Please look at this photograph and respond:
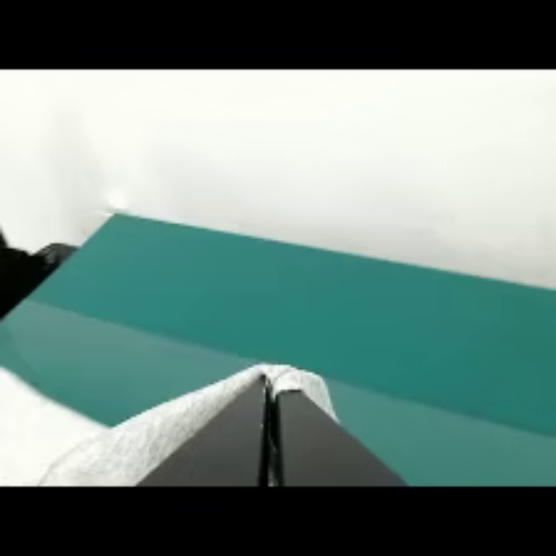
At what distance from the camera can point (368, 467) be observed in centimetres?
11.1

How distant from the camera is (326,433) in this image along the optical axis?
12.8 centimetres

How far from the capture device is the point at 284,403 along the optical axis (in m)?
0.147

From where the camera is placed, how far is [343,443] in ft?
0.401

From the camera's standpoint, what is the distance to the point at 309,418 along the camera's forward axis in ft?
0.447
